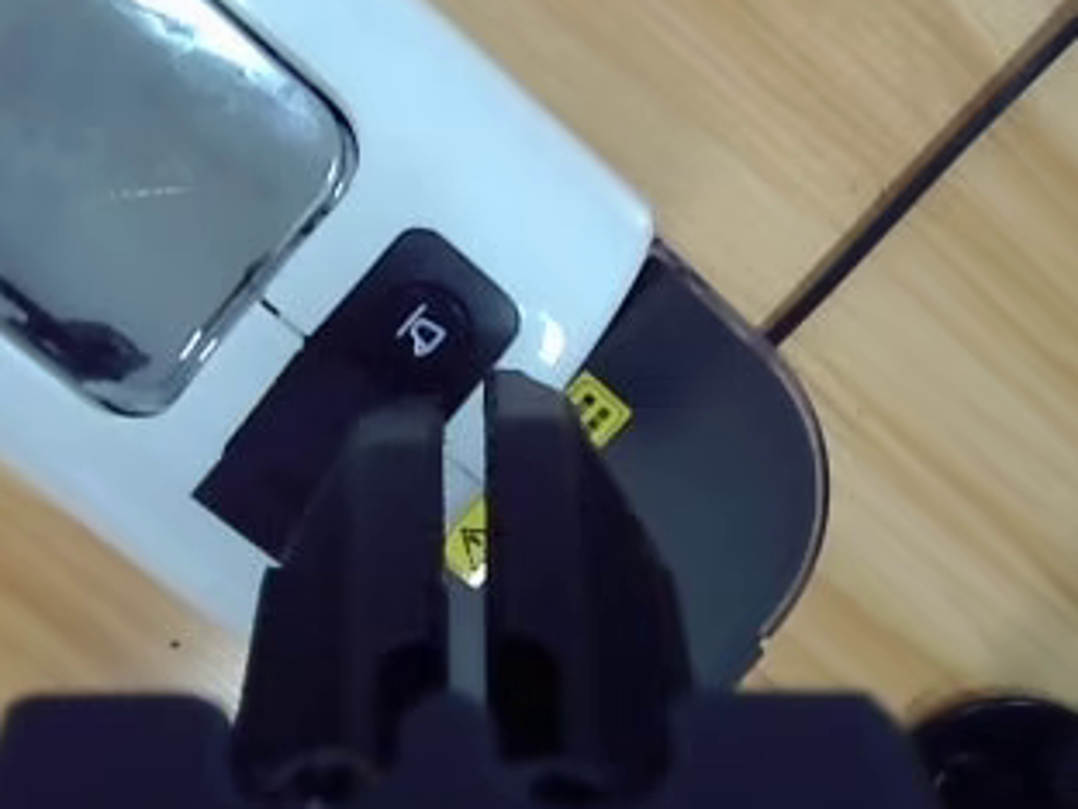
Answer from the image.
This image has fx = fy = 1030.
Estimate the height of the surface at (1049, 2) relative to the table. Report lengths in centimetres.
It's 0.0 centimetres up.
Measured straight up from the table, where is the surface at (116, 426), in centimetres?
It's 21.4 centimetres up.
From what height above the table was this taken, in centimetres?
The camera is at 35.5 centimetres.
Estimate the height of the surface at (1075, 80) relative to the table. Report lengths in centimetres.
Its height is 0.0 centimetres.
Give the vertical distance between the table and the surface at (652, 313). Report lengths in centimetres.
Its height is 16.8 centimetres.
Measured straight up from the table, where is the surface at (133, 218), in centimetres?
Its height is 21.6 centimetres.
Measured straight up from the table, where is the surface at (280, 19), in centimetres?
Its height is 21.4 centimetres.
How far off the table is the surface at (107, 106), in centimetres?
Its height is 21.5 centimetres.
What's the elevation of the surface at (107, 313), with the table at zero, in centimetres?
Its height is 21.5 centimetres.
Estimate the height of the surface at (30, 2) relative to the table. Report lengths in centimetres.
It's 21.5 centimetres up.
